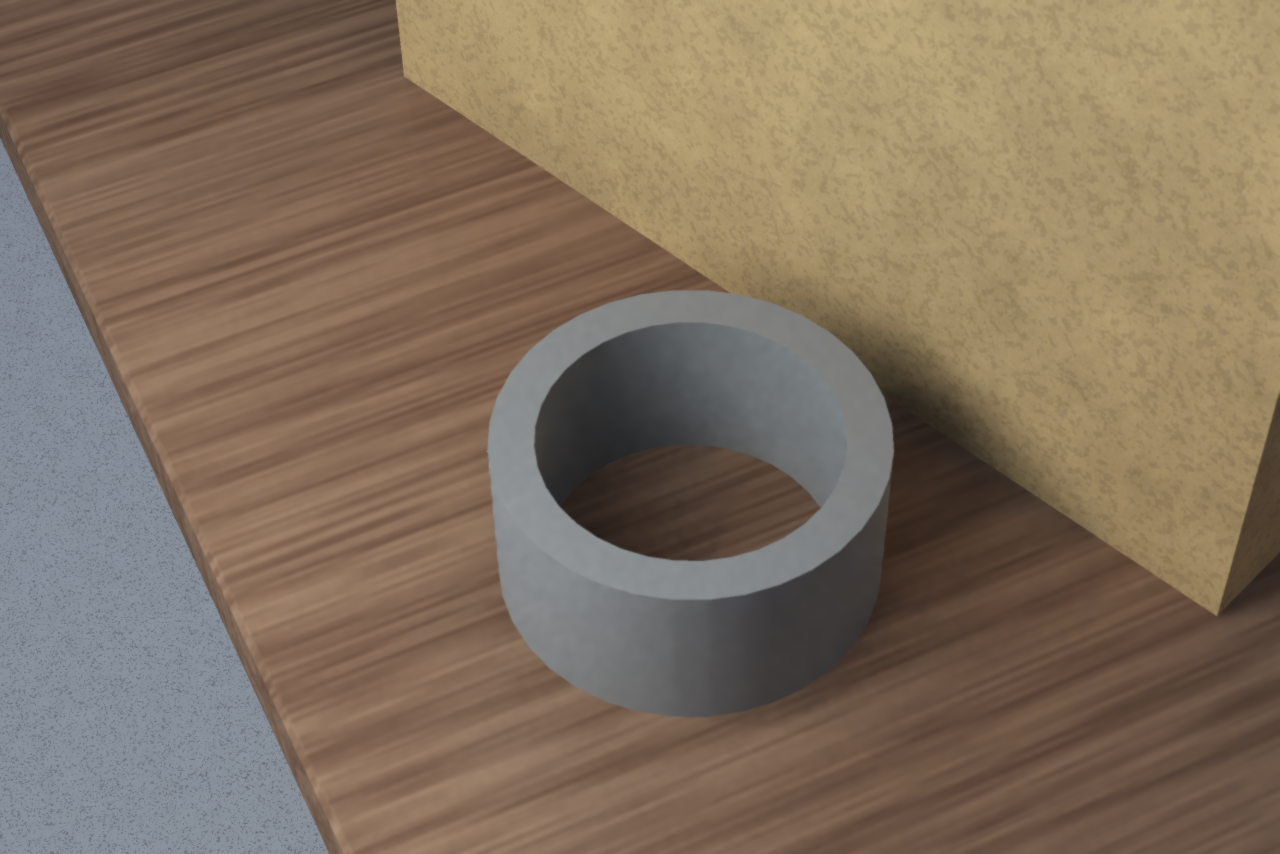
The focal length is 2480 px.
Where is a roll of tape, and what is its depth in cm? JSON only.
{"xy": [690, 397], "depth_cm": 65.0}
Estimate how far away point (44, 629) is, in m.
1.373
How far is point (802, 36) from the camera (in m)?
0.610
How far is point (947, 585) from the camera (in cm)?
63.3
